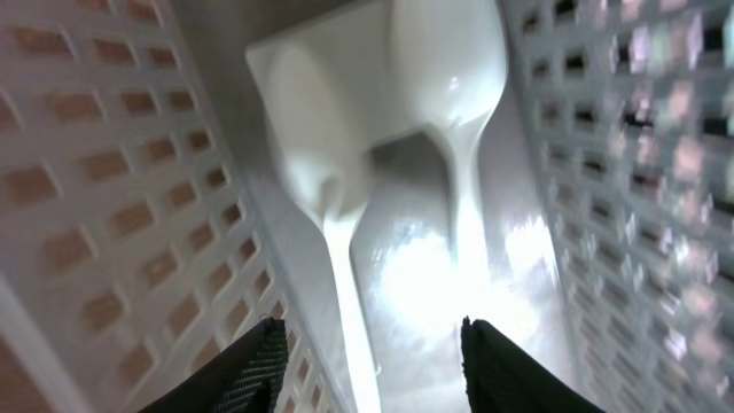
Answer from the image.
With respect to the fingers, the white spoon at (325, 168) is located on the left.
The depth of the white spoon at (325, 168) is 14 centimeters.
